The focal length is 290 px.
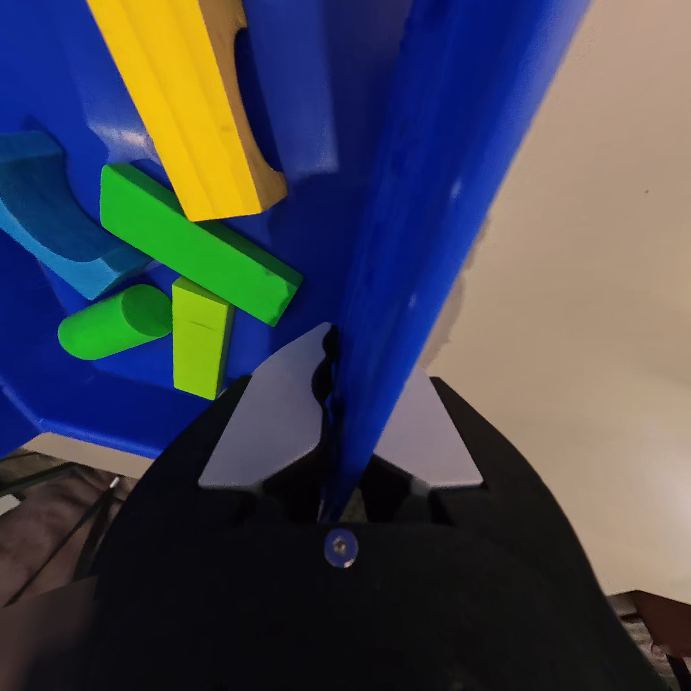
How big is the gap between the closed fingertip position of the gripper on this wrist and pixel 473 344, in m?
0.074

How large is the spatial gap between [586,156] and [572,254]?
0.120 ft

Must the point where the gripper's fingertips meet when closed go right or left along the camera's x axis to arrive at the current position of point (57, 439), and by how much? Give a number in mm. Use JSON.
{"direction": "left", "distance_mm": 335}

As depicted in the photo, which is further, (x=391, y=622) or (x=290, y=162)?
(x=290, y=162)

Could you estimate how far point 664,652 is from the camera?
181.9cm

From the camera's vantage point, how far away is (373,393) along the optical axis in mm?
61

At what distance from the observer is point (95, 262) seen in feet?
0.432

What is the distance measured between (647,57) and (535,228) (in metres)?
0.051

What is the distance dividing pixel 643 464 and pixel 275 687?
10.65 inches

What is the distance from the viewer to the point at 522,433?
200 millimetres

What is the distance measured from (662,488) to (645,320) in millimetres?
167

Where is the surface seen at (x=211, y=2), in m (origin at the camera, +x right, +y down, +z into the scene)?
(-0.037, -0.094, 0.080)

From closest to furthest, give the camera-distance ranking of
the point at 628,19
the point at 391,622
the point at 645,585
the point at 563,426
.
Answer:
the point at 391,622 < the point at 628,19 < the point at 563,426 < the point at 645,585

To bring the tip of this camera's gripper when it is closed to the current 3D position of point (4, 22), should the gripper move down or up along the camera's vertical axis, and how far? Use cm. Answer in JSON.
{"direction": "up", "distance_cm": 11.0}

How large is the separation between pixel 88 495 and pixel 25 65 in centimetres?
54.2

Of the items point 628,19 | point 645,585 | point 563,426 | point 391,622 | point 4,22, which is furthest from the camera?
point 645,585

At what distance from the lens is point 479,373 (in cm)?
17.3

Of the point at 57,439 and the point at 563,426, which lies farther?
the point at 57,439

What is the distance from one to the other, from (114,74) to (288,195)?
7.4cm

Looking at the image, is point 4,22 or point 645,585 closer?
point 4,22

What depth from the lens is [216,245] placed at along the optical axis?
12.9 centimetres

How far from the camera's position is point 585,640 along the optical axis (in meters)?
0.041

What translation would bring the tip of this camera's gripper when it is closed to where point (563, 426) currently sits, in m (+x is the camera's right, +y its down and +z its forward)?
(0.143, 0.060, 0.043)

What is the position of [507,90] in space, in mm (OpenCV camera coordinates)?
(19, -30, 34)

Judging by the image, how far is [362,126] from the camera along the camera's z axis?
10.8 cm

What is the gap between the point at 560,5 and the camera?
0.030 metres

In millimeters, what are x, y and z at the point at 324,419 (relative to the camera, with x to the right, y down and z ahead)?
(-6, 20, 79)
